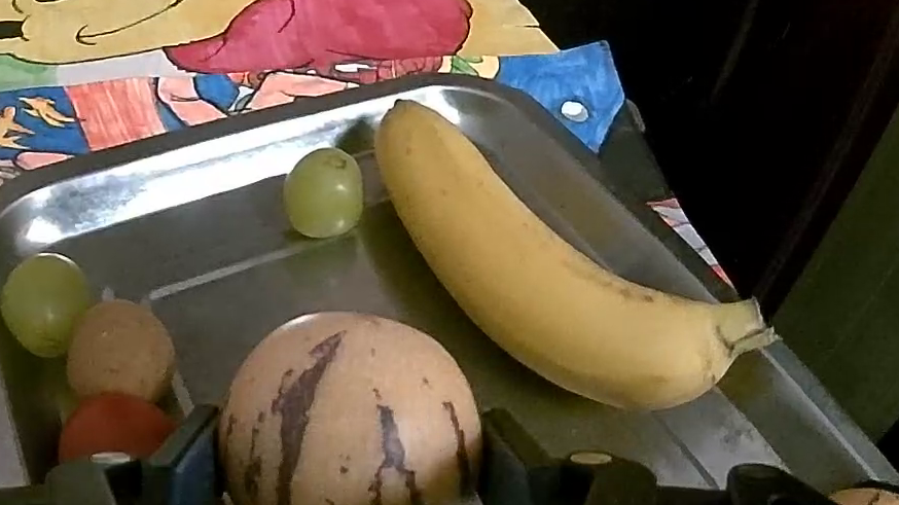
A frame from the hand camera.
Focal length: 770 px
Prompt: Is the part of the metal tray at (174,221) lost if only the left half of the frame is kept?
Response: no

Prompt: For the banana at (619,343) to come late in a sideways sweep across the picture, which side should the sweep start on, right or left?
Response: left

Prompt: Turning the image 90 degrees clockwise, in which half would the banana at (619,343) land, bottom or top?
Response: bottom

